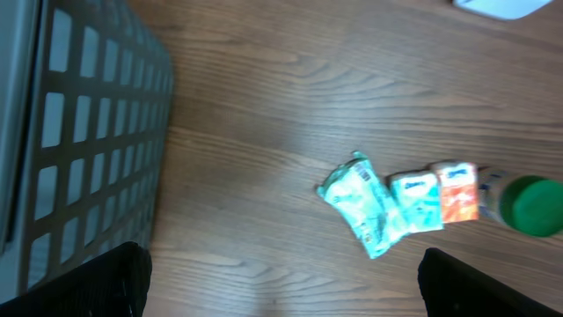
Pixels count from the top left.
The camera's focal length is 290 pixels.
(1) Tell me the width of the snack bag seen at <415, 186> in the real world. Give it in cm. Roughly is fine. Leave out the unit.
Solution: 5
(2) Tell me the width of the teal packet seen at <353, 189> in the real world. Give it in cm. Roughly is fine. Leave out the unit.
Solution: 6
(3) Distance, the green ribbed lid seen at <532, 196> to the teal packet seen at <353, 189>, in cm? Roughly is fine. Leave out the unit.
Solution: 19
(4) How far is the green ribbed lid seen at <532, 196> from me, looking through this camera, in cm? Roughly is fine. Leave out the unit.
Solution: 31
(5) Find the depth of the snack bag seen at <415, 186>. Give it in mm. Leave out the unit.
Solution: 359
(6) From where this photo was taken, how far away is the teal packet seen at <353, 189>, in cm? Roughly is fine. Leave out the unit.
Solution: 36
